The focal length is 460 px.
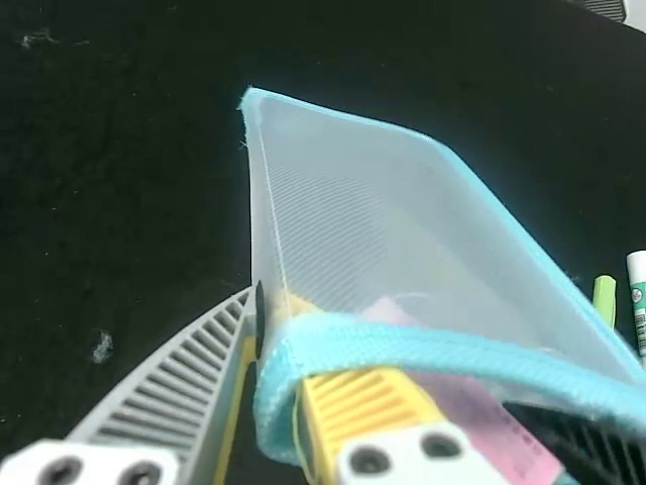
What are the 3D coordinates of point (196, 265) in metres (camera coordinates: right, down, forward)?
(-0.061, 0.015, 0.240)

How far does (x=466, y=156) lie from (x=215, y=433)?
0.28m

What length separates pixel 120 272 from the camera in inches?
9.02

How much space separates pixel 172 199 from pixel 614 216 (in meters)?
0.30

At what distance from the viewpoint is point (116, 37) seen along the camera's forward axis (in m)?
0.28

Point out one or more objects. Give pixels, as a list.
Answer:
- pink eraser [486, 418]

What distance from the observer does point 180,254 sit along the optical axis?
0.24m

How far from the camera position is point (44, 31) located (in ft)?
0.89

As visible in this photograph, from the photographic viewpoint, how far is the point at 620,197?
34.1 cm

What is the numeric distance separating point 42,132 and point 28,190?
3.5cm

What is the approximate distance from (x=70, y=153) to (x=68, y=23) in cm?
9.1

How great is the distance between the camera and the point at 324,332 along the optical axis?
0.340ft

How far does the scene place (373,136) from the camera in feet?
0.98

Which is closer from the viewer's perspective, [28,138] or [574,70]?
[28,138]

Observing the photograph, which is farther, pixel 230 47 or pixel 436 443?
pixel 230 47

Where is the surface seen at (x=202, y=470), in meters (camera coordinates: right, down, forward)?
(-0.019, 0.040, 0.079)

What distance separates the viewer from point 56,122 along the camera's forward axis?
252 mm

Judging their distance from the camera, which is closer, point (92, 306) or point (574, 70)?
point (92, 306)
